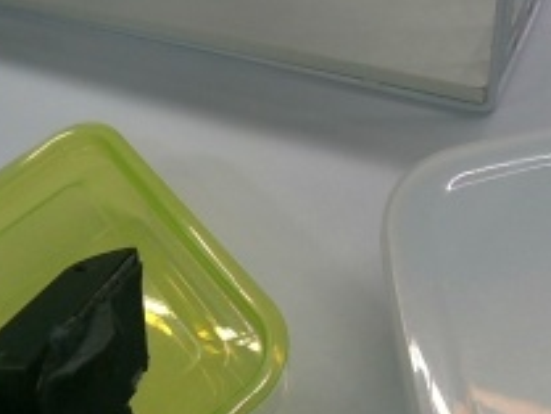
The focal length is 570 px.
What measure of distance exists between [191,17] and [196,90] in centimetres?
4.7

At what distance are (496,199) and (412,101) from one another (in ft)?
0.223

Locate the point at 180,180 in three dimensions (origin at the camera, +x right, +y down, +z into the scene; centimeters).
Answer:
(-4.5, -1.2, 28.1)

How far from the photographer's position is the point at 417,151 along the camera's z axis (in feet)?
0.846

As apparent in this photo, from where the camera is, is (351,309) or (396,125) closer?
(351,309)

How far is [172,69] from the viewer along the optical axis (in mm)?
330

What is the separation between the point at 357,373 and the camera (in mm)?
206

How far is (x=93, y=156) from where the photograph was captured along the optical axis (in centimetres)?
23.3

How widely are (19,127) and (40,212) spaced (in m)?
0.126

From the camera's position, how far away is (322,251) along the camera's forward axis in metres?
0.239

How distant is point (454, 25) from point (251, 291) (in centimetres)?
17.3

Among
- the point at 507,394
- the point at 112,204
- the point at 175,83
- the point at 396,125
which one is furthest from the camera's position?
the point at 175,83

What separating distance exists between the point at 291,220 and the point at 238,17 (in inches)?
5.21

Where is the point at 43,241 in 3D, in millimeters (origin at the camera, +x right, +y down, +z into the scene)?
(-88, 13, 222)

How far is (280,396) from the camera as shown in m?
0.207

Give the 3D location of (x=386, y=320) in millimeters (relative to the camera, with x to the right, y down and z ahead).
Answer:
(43, 44, 215)

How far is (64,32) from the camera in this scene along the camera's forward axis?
1.230 feet

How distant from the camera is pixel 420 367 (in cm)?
20.1

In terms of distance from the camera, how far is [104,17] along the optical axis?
1.164 feet

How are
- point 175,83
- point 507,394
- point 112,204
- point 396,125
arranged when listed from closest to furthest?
point 507,394, point 112,204, point 396,125, point 175,83

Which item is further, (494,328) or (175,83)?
(175,83)

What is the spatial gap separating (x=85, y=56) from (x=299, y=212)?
0.606ft
